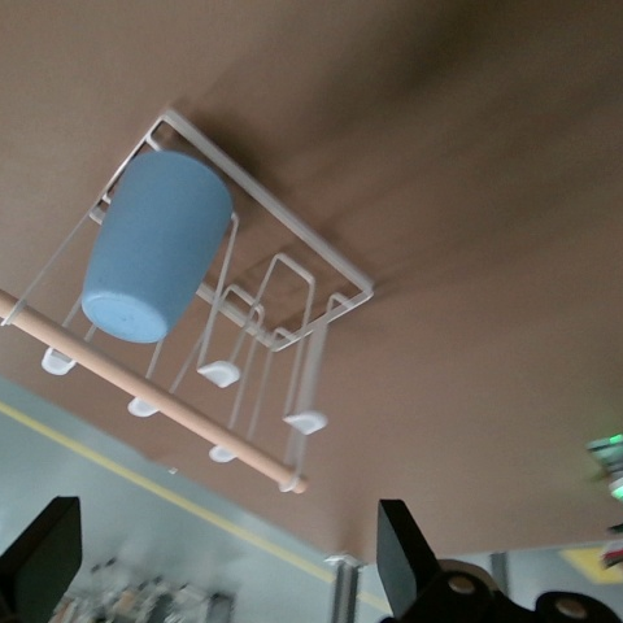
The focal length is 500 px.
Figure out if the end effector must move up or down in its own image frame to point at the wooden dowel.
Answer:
up
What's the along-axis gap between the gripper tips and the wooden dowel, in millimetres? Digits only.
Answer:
134
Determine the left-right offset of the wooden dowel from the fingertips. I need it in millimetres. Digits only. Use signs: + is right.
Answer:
-127
